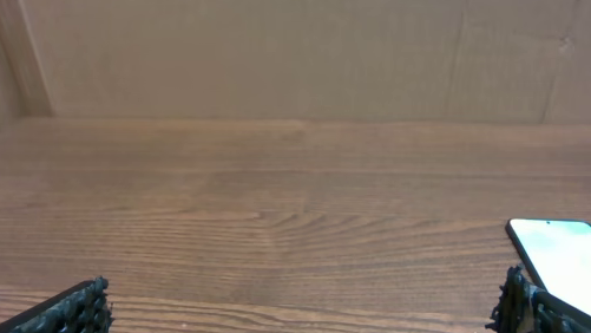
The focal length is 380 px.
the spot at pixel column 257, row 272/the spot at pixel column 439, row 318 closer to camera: spot at pixel column 439, row 318
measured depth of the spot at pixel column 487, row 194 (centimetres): 43
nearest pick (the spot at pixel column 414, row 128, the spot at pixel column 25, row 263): spot at pixel column 25, row 263
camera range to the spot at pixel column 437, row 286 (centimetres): 31
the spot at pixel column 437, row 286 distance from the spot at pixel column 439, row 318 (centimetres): 3
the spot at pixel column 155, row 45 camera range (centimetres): 60
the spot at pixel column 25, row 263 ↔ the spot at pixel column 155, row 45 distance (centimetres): 37
